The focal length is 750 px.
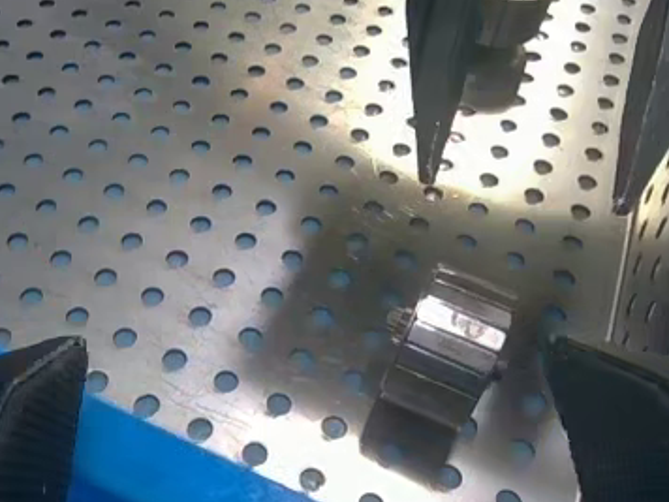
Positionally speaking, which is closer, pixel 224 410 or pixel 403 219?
pixel 224 410

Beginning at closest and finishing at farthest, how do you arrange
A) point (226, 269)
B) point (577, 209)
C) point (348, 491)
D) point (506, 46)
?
point (348, 491) → point (226, 269) → point (577, 209) → point (506, 46)

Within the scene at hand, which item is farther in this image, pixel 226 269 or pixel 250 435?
pixel 226 269

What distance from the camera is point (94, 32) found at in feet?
0.894

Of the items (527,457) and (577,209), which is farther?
(577,209)

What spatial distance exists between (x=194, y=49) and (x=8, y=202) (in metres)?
0.097

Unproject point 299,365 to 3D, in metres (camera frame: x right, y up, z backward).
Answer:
(-0.009, -0.031, -0.193)

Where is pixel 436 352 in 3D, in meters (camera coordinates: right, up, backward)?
(0.024, -0.024, -0.174)

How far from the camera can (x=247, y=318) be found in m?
0.200

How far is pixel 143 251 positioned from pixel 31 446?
5.38 inches

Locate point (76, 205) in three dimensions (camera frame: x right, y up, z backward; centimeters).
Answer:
(-7.8, 1.4, -21.7)

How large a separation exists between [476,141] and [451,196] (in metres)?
0.029

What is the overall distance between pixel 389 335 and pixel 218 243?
57mm

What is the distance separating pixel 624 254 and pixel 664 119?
0.082m

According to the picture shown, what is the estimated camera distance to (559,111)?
0.278m

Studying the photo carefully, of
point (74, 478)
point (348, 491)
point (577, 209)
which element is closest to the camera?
point (74, 478)

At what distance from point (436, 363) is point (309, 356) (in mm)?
37

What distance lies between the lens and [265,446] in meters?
0.178

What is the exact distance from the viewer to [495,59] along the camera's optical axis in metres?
0.291

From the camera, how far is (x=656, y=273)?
0.206 meters

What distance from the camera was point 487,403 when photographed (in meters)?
0.197

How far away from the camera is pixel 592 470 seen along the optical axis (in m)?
0.093

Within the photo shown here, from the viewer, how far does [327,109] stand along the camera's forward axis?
26.2 cm
